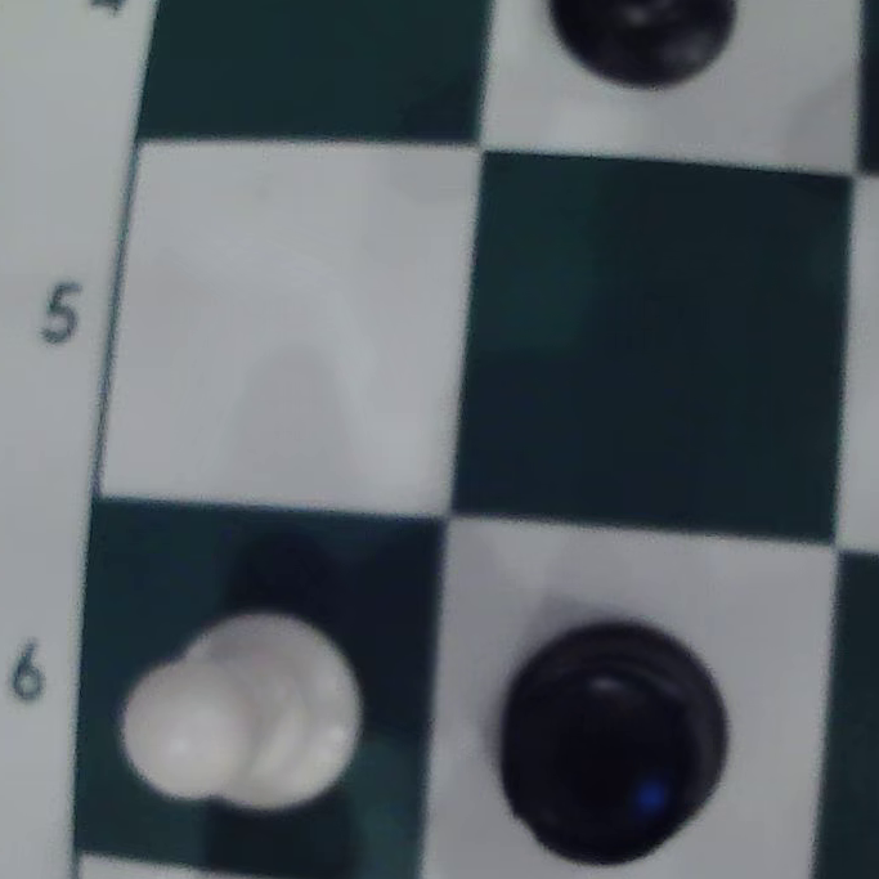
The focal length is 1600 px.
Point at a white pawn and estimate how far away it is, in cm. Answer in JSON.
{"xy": [246, 712], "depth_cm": 12.5}
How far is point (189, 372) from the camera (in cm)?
15.2
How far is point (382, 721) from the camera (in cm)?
15.1
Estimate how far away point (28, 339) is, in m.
0.15
